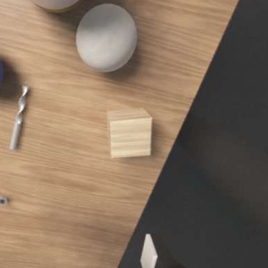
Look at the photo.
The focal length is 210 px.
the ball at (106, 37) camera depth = 13 cm
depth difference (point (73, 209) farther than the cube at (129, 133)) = 6 cm
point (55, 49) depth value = 17 cm
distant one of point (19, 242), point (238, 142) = Point (238, 142)
